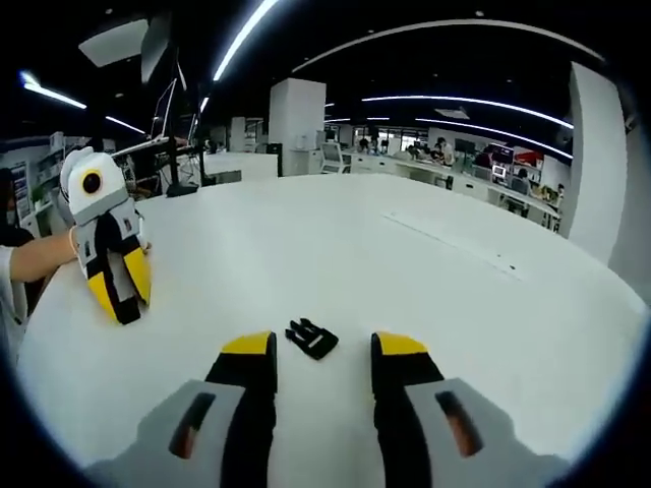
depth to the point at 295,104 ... 3.97 meters
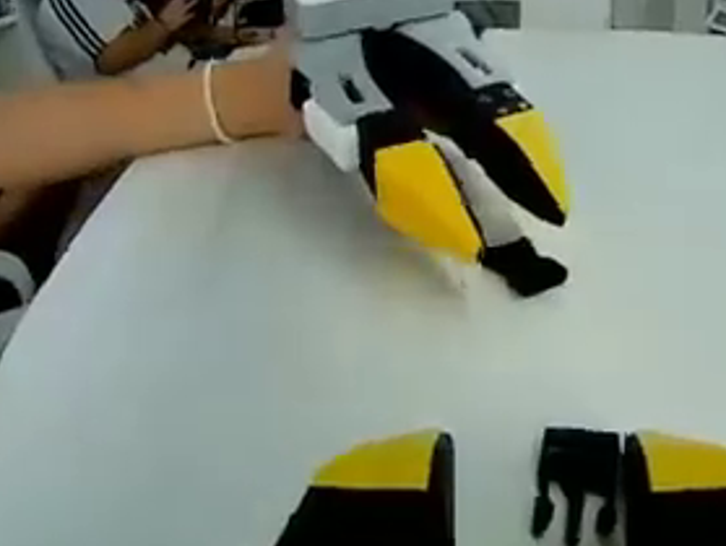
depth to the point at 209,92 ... 0.32 meters
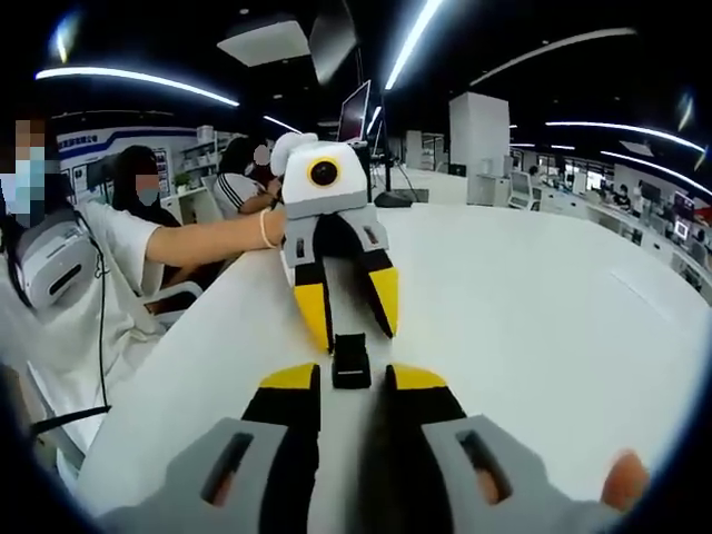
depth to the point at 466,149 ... 3.82 meters
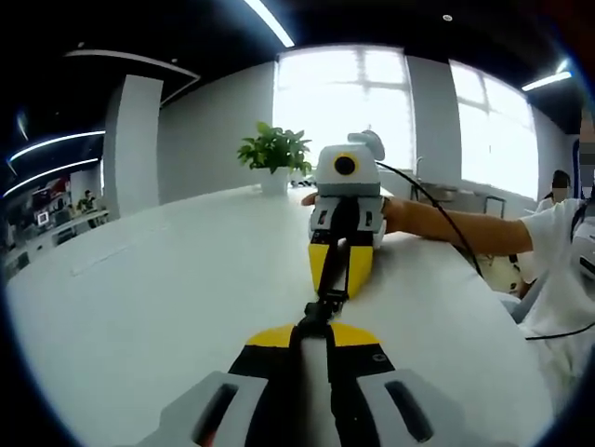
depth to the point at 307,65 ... 1.84 meters
